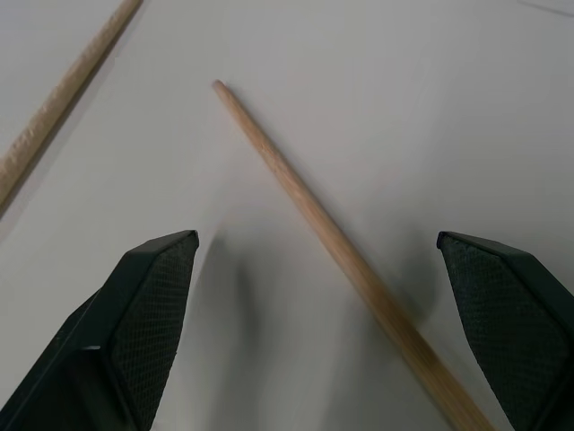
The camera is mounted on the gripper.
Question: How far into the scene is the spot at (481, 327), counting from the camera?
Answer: The spot at (481, 327) sits about 0.08 metres away.

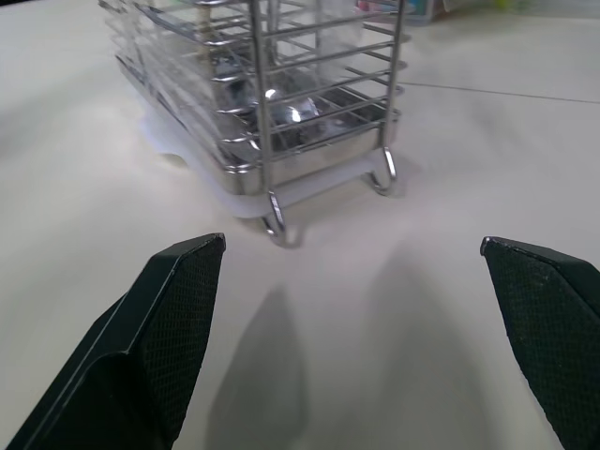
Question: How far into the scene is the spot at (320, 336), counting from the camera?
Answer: The spot at (320, 336) sits about 0.11 metres away.

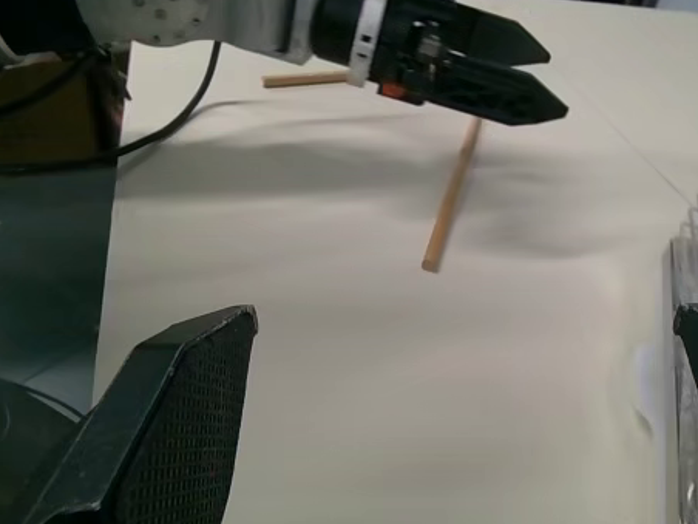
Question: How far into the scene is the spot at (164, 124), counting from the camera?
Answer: The spot at (164, 124) sits about 0.42 metres away.

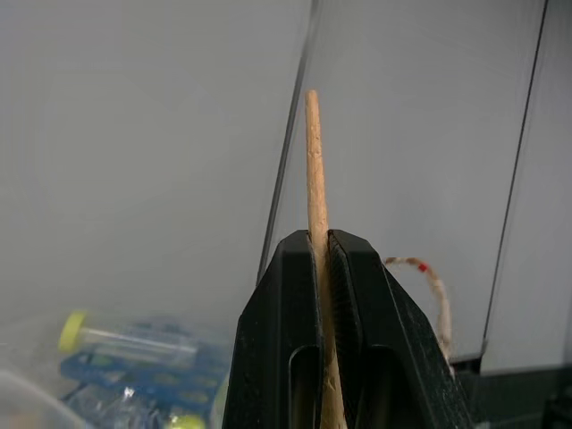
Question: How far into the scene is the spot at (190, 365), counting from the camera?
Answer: The spot at (190, 365) sits about 0.37 metres away.

